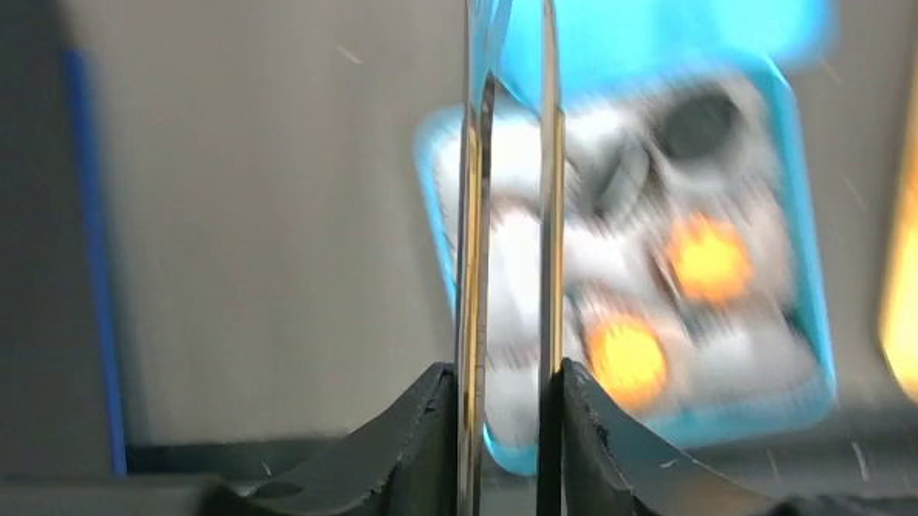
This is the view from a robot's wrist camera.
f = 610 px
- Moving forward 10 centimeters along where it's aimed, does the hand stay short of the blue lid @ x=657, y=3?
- yes
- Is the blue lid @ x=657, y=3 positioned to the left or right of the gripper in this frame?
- right
